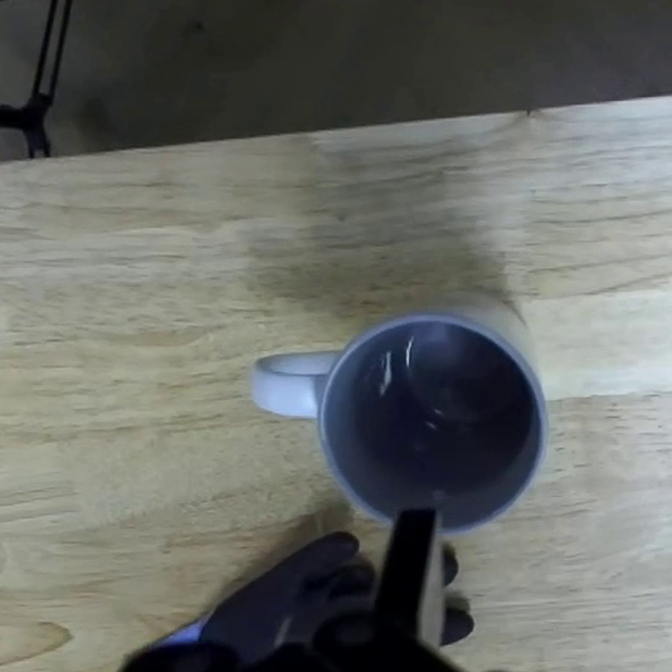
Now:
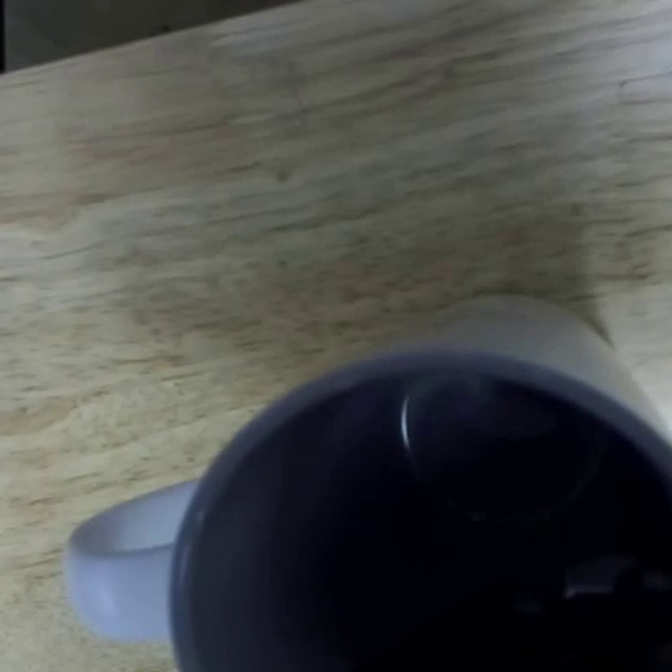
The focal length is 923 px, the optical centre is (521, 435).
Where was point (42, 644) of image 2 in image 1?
[163, 473]
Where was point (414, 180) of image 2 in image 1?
[415, 228]
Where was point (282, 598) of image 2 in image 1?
[346, 429]
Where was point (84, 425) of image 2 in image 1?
[209, 345]
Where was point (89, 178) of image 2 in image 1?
[232, 205]
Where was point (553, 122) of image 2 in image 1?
[494, 206]
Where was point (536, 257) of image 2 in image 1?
[478, 277]
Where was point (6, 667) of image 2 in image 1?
[139, 485]
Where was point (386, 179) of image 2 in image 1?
[400, 226]
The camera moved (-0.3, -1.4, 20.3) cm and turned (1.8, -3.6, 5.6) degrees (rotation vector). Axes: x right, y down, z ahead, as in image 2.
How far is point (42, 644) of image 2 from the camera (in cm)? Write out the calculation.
Same point in image 1: (163, 473)
Lens distortion: small
Corrected for the turn = (163, 473) rotated by (-1.8, 3.6, -5.6) degrees = (234, 532)
Parallax in x = 234 - 42 = 192 px
Pixels from centre = 234 - 521 = -287 px
Depth = (focal length · move right - pixels from centre · move ahead) / parallax = (923 · (-0.3) - (-287) · 20.3) / 192 = (-276.9 - (-5826.1)) / 192 = 5549.2 / 192 = 28.9 cm
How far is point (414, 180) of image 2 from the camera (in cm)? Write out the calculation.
Same point in image 1: (415, 228)
Lens distortion: small
Corrected for the turn = (415, 228) rotated by (-1.8, 3.6, -5.6) degrees = (456, 268)
Parallax in y = 268 - 180 = 88 px
Pixels from centre = 268 - 435 = -167 px
Depth = (focal length · move down - pixels from centre · move ahead) / parallax = (923 · (-1.4) - (-167) · 20.3) / 88 = (-1292.2 - (-3390.1)) / 88 = 2097.9 / 88 = 23.8 cm
